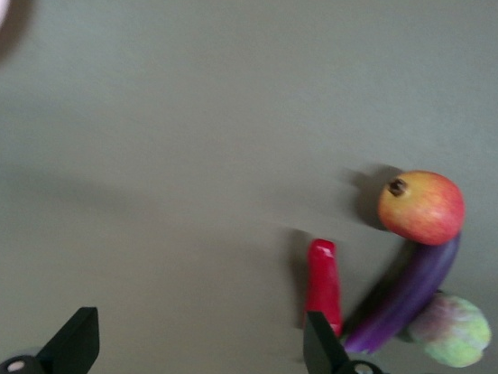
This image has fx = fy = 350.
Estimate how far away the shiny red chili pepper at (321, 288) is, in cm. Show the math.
Physical size ~ 3.3 cm
Opposite edges: (308, 288), (339, 288)
Size in pixels = 339 - 308 = 31 px
Distance = focal length * physical size / size in pixels = 350 * 3.3 / 31 = 37.3 cm
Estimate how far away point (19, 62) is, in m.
0.353
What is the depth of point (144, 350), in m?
0.432
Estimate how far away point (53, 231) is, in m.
0.396
